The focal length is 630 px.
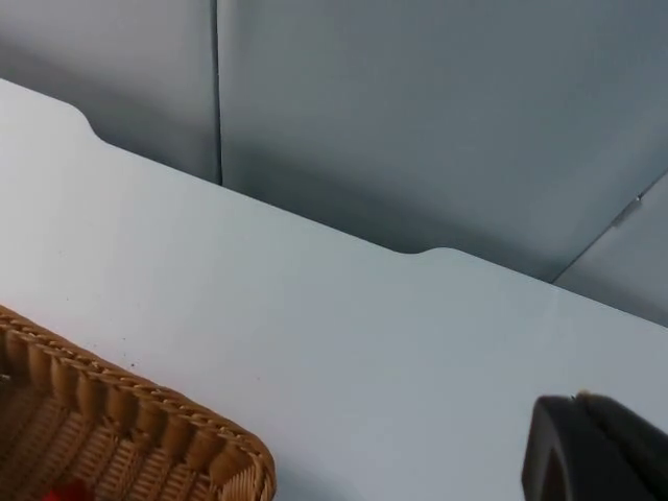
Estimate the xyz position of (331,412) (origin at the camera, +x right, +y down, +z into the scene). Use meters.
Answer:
(-0.001, 0.131, 0.578)

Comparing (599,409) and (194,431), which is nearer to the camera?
(599,409)

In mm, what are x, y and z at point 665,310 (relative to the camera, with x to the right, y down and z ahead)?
(359, 45, 694)

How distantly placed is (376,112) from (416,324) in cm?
21.1

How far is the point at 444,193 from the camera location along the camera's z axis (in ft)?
2.19

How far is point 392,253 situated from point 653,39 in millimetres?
312

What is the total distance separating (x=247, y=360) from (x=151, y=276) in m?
0.13

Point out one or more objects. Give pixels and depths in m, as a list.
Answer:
- basket (136, 428): 0.516 m

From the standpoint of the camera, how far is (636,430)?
0.338 ft

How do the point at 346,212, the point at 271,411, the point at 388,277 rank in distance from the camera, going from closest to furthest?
the point at 271,411 < the point at 388,277 < the point at 346,212

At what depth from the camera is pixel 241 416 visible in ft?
1.85

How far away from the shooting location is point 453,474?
56.8 centimetres

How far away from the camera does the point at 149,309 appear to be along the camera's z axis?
1.965 feet

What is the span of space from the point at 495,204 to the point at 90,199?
411 millimetres

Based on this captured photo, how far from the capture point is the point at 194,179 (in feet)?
2.23

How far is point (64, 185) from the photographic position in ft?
2.13

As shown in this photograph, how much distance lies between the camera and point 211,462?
0.50 meters
